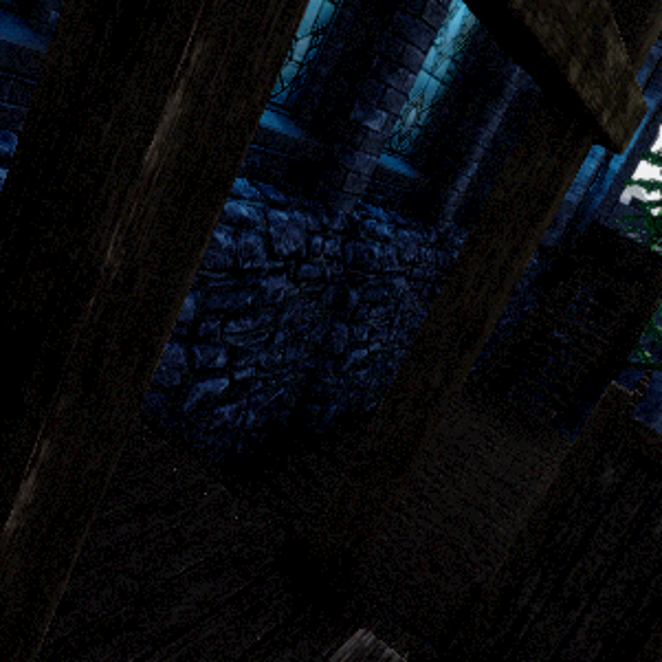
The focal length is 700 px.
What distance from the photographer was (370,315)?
9.45 meters

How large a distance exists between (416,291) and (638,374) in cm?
1176

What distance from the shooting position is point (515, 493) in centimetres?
1030

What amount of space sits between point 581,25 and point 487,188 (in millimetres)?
9761

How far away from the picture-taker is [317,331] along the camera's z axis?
28.4 ft

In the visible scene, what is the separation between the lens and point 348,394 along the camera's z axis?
9.99m

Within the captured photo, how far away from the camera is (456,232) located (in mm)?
11748

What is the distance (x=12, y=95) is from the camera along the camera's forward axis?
190 inches

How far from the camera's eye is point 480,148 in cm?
1016

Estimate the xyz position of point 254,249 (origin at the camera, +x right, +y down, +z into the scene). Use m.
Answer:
(-0.66, -0.76, 6.72)

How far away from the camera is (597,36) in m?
2.69

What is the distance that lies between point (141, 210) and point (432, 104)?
28.4 feet

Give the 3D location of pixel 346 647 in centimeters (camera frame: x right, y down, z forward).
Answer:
(3, 52, 115)

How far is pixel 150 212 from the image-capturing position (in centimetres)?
143

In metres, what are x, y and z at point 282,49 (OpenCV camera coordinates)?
(-0.09, -0.57, 1.46)

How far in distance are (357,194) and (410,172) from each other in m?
1.75

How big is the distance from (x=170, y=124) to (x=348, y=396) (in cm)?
878
